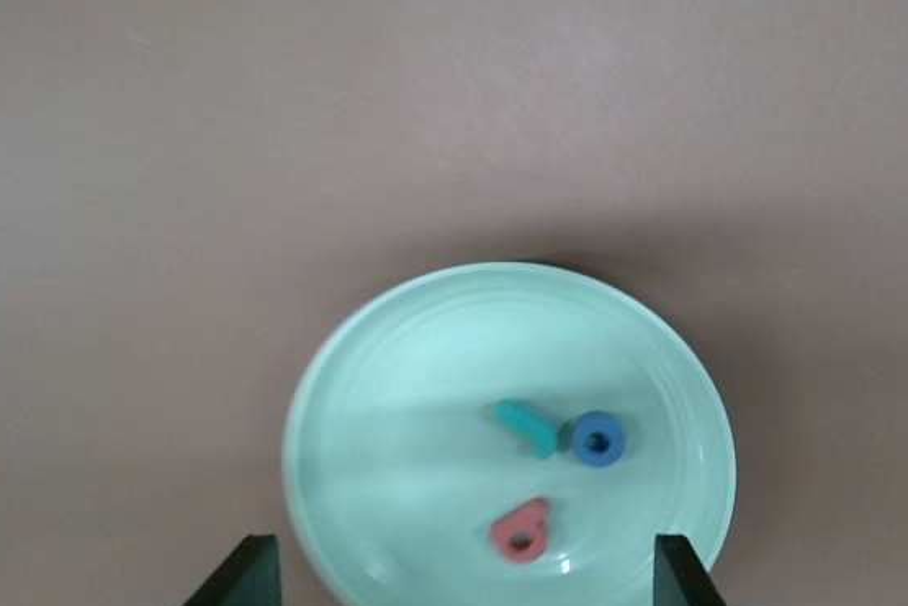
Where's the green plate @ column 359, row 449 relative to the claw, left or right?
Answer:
That's left.
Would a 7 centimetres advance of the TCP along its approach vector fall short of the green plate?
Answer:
yep
